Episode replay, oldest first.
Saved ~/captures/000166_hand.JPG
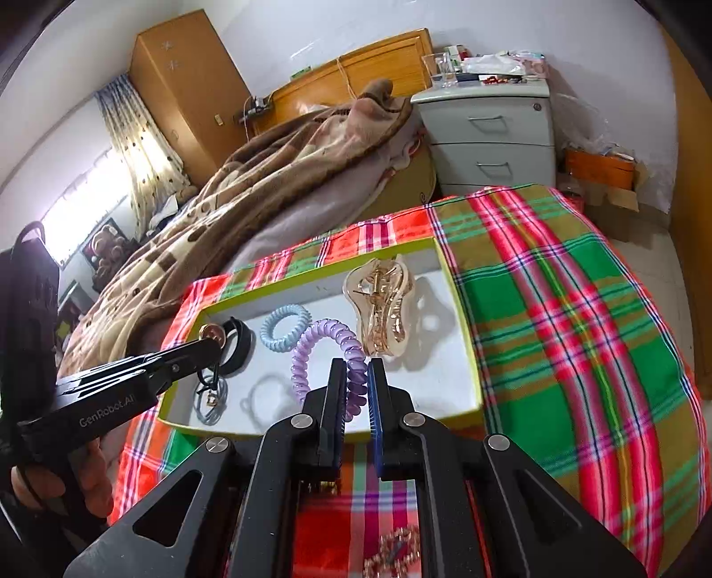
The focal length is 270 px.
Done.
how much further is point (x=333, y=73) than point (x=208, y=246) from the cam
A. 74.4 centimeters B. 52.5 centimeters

B.

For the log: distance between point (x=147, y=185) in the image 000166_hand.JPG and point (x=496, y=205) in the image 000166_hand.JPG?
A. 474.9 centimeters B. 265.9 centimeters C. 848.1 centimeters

B.

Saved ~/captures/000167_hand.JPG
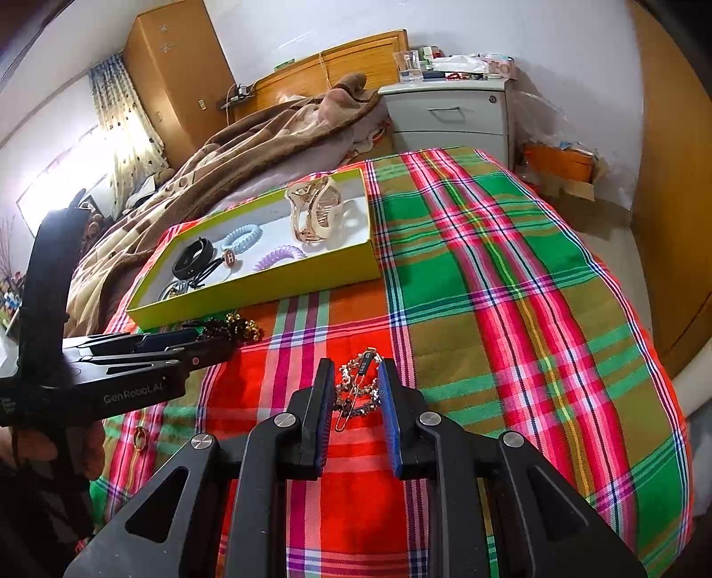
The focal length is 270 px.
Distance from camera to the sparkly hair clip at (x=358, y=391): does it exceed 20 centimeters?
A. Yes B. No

B.

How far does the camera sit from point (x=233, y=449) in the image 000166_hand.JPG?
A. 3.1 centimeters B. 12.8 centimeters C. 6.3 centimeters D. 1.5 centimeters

C.

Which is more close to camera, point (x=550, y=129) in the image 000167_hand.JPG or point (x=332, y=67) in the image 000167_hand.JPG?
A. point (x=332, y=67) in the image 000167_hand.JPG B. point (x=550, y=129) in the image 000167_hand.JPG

B.

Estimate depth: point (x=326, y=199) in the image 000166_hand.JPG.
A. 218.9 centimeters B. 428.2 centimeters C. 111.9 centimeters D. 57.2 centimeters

D.

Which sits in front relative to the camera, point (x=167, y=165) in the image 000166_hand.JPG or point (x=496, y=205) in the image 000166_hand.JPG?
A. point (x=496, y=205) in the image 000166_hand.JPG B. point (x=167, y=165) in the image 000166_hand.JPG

A.

